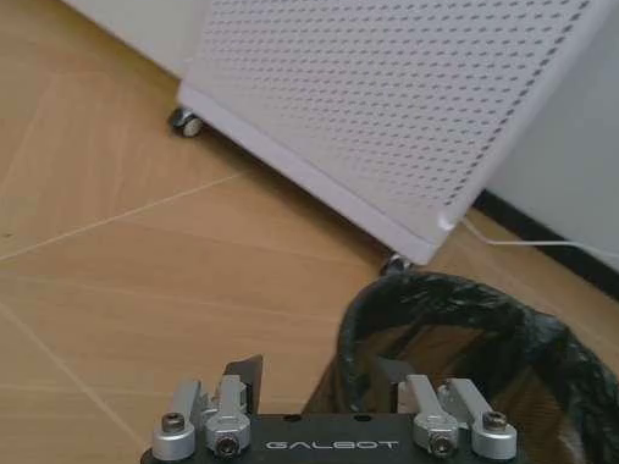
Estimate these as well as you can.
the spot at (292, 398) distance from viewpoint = 53.3 cm
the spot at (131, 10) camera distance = 92.2 cm
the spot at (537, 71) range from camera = 61.5 cm
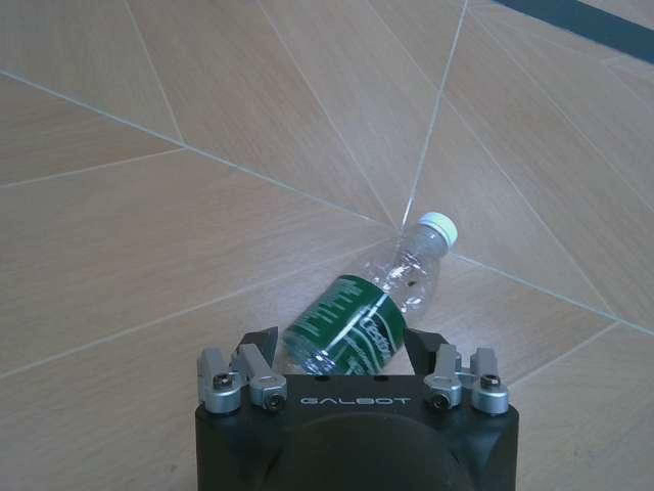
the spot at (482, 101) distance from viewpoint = 47.0 cm
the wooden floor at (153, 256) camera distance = 29.9 cm
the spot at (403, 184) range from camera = 38.2 cm
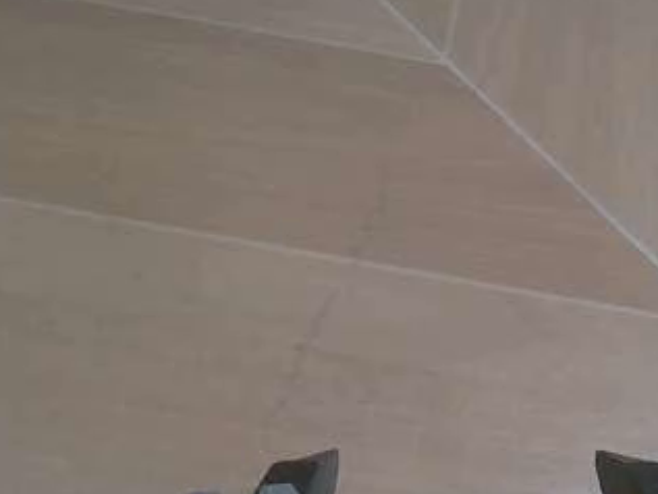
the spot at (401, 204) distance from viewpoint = 39.1 cm
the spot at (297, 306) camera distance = 35.4 cm
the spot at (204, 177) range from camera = 39.7 cm
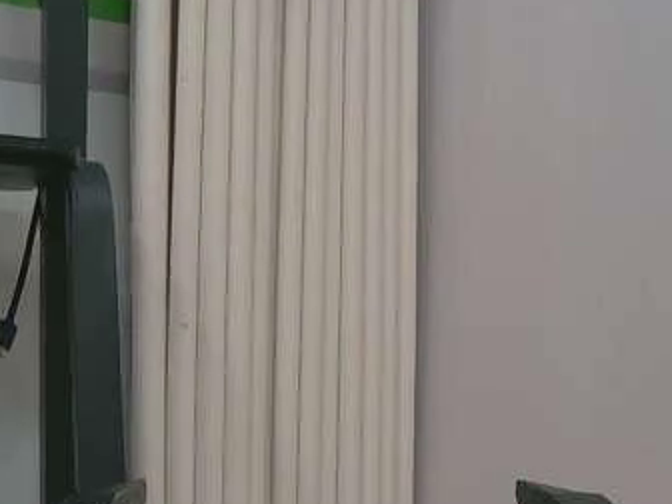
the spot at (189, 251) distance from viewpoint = 84.9 cm
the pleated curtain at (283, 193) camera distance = 90.8 cm
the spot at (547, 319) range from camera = 86.6 cm
